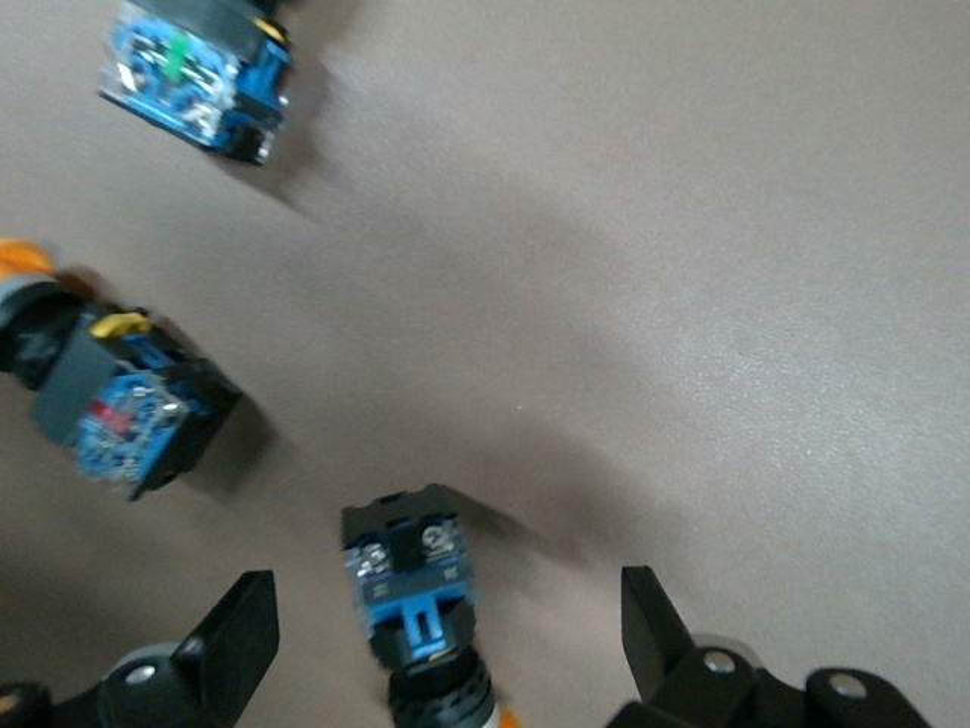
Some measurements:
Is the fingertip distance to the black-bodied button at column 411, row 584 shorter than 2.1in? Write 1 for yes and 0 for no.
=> 1
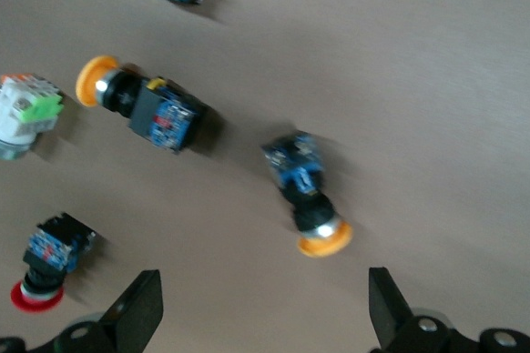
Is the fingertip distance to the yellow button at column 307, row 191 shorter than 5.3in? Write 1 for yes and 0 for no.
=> 1
